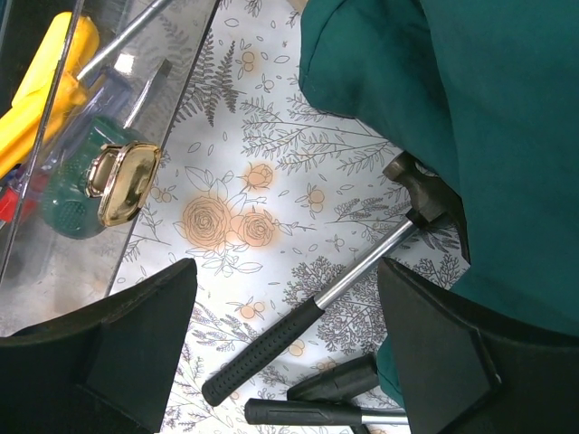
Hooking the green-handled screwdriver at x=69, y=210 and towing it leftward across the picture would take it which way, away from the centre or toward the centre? away from the centre
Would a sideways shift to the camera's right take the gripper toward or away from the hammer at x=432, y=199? toward
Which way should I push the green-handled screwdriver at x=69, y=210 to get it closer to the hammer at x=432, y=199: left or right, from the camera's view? right
